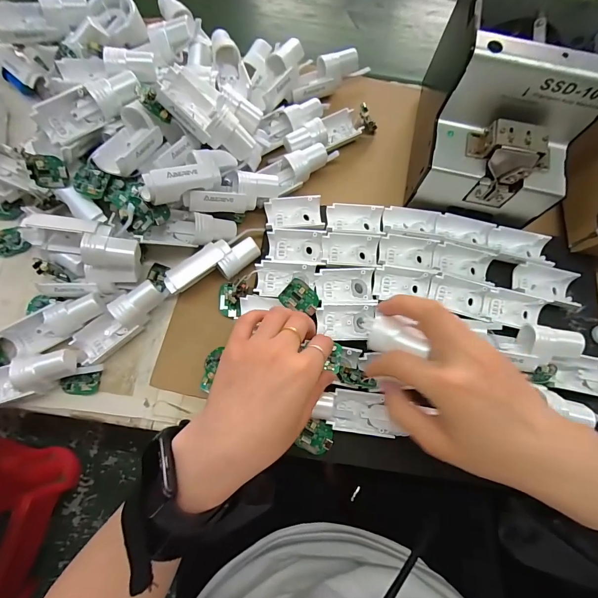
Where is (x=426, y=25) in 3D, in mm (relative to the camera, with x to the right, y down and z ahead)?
(171, -368, 472)

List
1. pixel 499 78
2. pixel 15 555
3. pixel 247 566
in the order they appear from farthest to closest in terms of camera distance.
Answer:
1. pixel 15 555
2. pixel 247 566
3. pixel 499 78

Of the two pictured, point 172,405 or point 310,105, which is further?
point 310,105

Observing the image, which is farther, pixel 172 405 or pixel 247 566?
pixel 247 566

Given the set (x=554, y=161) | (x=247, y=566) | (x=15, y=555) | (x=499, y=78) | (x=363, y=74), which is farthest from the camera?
(x=15, y=555)

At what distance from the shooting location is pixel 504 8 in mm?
314

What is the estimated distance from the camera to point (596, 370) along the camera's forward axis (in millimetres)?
313

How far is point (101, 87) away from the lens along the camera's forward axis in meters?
0.301

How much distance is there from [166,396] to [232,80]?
1.099 ft

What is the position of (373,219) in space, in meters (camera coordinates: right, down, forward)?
(0.079, -0.083, 0.368)

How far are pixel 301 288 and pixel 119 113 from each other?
0.752 feet

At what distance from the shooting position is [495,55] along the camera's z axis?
0.268 meters

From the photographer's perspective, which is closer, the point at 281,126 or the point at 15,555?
the point at 281,126

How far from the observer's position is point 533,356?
12.01 inches

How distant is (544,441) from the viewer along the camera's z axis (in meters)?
0.204

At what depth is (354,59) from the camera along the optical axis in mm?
406

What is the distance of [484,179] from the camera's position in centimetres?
32.1

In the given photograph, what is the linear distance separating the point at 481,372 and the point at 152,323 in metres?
0.287

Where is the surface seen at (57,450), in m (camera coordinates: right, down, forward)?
(-0.645, 0.405, 0.935)

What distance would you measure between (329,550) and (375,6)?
2.272 ft

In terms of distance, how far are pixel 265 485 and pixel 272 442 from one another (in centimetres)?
6.0

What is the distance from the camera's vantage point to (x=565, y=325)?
1.138 feet

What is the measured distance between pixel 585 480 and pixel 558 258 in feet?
0.855
